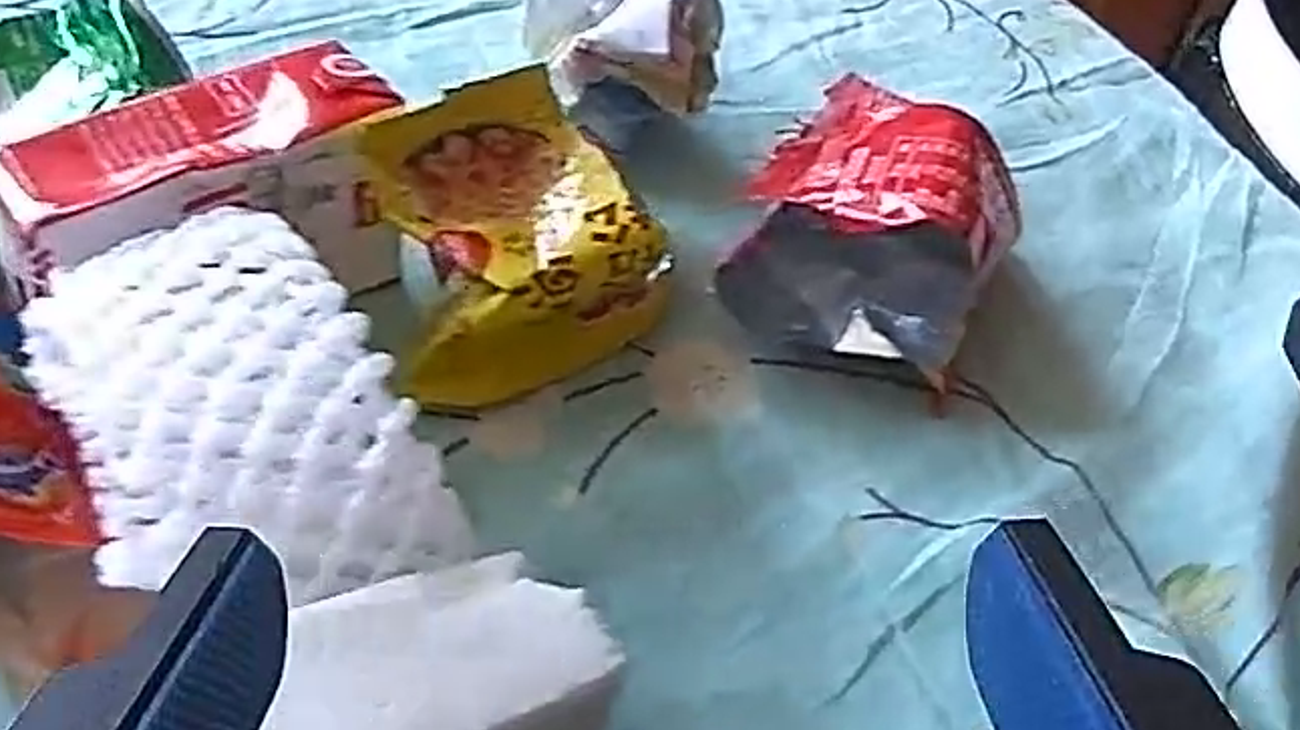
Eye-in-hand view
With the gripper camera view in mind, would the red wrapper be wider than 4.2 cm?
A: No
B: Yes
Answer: B
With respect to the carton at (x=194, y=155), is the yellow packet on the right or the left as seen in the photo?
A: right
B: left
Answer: A
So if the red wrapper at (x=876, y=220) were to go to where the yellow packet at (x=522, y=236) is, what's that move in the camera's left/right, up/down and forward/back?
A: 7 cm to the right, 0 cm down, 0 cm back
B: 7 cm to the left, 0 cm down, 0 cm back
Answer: B
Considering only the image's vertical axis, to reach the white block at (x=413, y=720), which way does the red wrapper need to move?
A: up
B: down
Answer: B
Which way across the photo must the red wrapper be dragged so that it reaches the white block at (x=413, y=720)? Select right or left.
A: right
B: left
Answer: B
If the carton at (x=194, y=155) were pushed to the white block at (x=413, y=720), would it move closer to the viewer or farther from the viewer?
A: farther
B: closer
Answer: B
